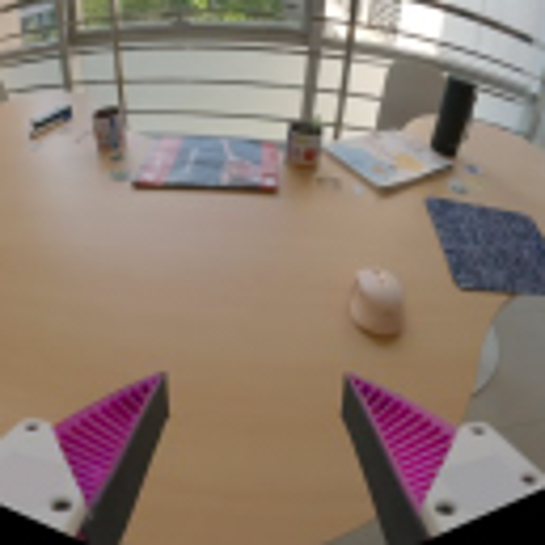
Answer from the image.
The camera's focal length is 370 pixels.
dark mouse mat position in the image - <496, 247>
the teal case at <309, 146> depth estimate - teal case not found
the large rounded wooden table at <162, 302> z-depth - 486 mm
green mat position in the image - green mat not visible
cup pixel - <306, 145>
